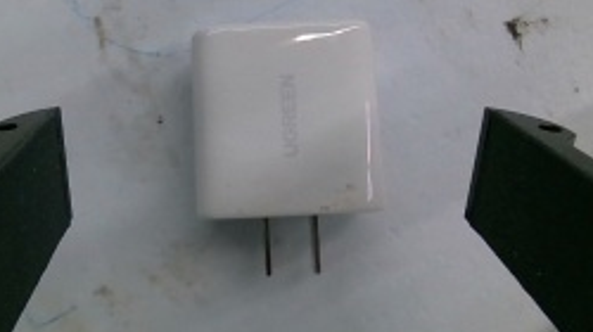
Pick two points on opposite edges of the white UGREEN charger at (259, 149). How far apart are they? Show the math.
Real size ~ 4.5 cm
Opposite edges: (195, 153), (377, 144)
Apparent size = sqrt((377 - 195)**2 + (153 - 144)**2) = 182 px
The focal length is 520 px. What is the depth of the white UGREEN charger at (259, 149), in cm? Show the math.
Depth = focal length * real size / apparent size = 520 * 4.5 / 182 = 12.9 cm
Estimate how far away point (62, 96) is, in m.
0.158
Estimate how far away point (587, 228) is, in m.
0.075
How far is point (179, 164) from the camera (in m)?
0.154
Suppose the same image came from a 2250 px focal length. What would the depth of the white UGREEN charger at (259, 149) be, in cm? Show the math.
Depth = focal length * real size / apparent size = 2250 * 4.5 / 182 = 55.6 cm
